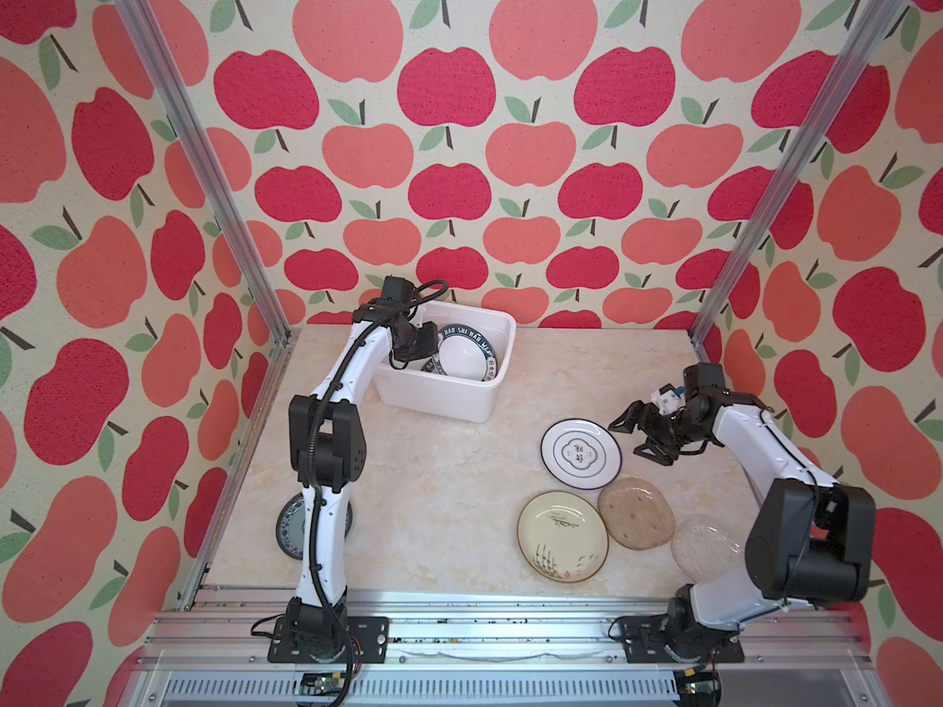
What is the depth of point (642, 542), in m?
0.87
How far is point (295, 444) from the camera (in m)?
0.60
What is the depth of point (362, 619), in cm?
77.5
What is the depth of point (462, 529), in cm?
89.1
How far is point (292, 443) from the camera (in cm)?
60.4
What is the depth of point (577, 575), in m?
0.81
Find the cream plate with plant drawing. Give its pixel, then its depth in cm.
(561, 536), 85.9 cm
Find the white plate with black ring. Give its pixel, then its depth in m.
(582, 454), 0.985 m
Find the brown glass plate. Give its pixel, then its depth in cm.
(634, 512), 90.8 cm
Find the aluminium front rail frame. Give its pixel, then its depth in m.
(450, 649), 0.749 m
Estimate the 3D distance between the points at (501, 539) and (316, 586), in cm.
36.8
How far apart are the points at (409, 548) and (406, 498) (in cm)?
10.3
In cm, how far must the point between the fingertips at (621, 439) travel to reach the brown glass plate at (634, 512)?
15.8
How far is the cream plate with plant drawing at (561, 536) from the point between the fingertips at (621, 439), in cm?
22.8
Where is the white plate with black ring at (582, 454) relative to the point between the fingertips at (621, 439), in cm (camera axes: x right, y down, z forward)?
-5.5, 4.7, 9.5
